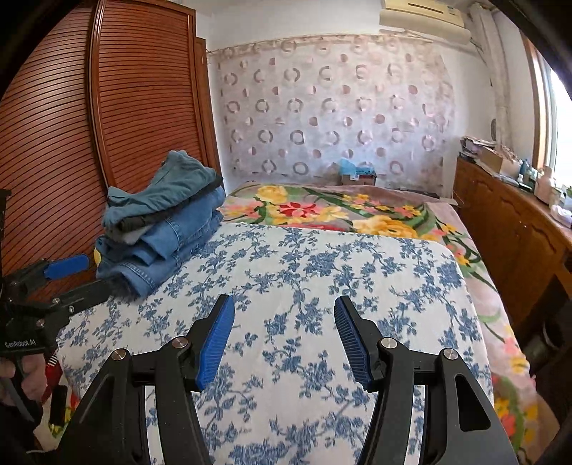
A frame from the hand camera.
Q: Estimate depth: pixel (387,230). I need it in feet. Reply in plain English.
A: The distance between the camera and pixel (387,230) comes out to 3.3 feet.
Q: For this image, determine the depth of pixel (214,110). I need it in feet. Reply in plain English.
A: The camera is separated from pixel (214,110) by 6.4 feet.
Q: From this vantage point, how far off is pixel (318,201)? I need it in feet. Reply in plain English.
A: The range from the camera to pixel (318,201) is 4.3 feet.
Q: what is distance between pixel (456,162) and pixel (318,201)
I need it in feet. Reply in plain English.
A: As the crow flies, pixel (456,162) to pixel (318,201) is 5.2 feet.
